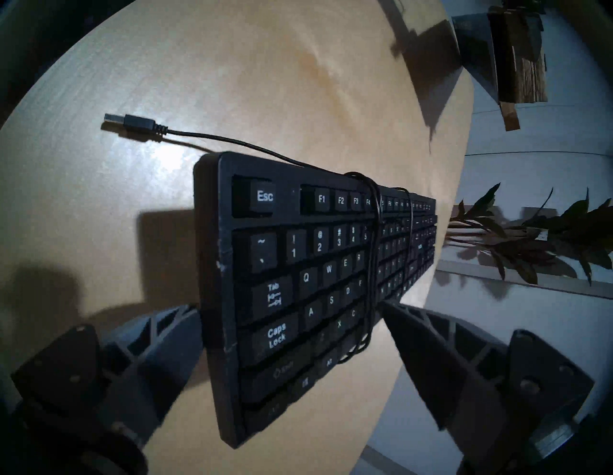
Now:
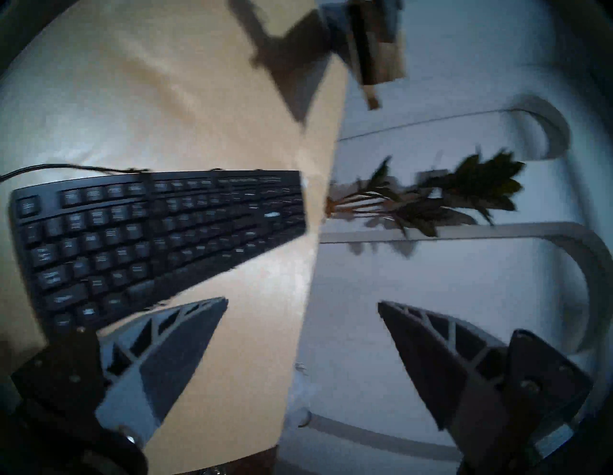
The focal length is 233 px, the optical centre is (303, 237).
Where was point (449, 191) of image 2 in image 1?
[557, 236]
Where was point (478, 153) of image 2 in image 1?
[587, 199]
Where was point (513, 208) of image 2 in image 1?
[610, 267]
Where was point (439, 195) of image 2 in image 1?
[545, 237]
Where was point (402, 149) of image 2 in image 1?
[510, 179]
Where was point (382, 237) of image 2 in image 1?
[474, 272]
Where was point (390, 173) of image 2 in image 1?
[495, 203]
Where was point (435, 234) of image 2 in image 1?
[535, 281]
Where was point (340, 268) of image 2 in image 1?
hidden
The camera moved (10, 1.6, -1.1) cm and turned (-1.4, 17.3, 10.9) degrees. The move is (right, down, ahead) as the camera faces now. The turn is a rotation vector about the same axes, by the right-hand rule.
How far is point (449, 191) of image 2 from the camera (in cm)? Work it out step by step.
Same point in image 1: (557, 236)
Lens distortion: too large to triangulate
Depth by eye ~ 141.8 cm
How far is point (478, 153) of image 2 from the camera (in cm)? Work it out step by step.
Same point in image 1: (587, 199)
Lens distortion: too large to triangulate
Depth by eye ~ 131.5 cm
